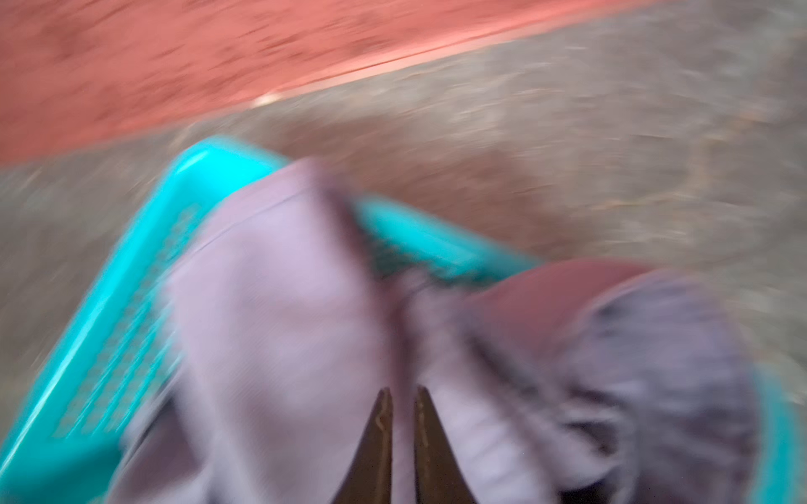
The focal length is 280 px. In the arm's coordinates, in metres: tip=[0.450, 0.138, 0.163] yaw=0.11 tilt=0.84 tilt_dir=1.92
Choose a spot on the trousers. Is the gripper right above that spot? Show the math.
Trousers: at (270, 305)
Going straight down, the gripper lands at: (447, 378)
Gap right in the image ≈ -0.078 m
Gap up in the image ≈ 0.038 m
Image right, in the arm's axes = (cos(yaw), sin(yaw)) = (cos(0.11), sin(0.11)) = (0.994, 0.110)
Image up, in the arm's axes = (-sin(yaw), cos(yaw)) = (-0.110, 0.994)
Move = gap right × image right + gap up × image up = -0.078 × (0.994, 0.110) + 0.038 × (-0.110, 0.994) = (-0.082, 0.029) m
Goal = tip + move = (0.450, 0.138) + (-0.082, 0.029) = (0.368, 0.167) m
Length of the move = √((-0.082)² + 0.029²) = 0.087 m
Lined up (within 0.02 m)? 0.087 ≥ 0.02, so no
